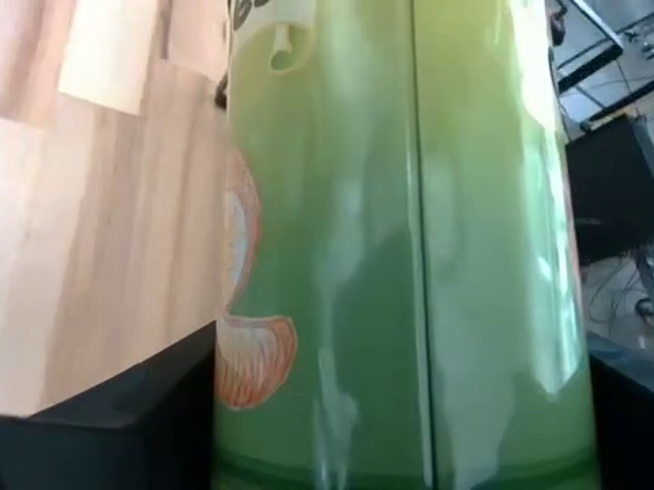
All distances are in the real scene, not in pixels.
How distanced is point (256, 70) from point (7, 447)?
0.204 feet

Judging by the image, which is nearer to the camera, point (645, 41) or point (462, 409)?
point (462, 409)

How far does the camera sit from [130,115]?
0.269 m

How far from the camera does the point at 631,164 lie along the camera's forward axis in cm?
201.1

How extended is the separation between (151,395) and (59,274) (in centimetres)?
18.5

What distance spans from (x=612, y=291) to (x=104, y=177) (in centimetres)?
278.7

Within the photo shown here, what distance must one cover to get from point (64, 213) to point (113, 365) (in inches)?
3.19

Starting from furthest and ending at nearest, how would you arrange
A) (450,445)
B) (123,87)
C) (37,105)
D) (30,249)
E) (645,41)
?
1. (645,41)
2. (123,87)
3. (37,105)
4. (30,249)
5. (450,445)

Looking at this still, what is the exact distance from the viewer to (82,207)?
0.234 meters

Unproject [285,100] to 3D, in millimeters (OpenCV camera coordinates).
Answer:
(-7, -23, 72)

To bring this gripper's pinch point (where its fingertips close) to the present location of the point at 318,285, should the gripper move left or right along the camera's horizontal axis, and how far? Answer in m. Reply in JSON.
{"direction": "left", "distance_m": 0.017}

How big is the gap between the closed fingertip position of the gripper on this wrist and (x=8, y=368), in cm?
17.7

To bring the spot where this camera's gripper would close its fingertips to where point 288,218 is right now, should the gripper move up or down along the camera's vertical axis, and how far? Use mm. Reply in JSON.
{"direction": "up", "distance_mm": 23}

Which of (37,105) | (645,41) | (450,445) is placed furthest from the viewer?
(645,41)

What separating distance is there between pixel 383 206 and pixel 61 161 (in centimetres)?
22.9

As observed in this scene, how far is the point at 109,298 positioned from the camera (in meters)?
0.226

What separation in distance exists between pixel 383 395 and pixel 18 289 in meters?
0.206

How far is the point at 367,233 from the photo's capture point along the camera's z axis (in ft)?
0.214

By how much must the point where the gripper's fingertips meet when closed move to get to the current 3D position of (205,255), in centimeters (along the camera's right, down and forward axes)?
(-8.7, -1.3, 15.5)

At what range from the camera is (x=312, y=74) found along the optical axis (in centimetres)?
7.1

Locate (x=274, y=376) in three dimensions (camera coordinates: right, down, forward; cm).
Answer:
(-0.8, 2.0, 6.6)

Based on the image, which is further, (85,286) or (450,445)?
(85,286)

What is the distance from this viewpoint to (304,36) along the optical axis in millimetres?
72

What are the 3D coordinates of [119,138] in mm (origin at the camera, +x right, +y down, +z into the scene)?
(-120, -62, 259)

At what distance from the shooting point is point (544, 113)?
7.2 cm

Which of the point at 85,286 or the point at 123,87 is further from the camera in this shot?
the point at 123,87

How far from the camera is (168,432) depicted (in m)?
0.065
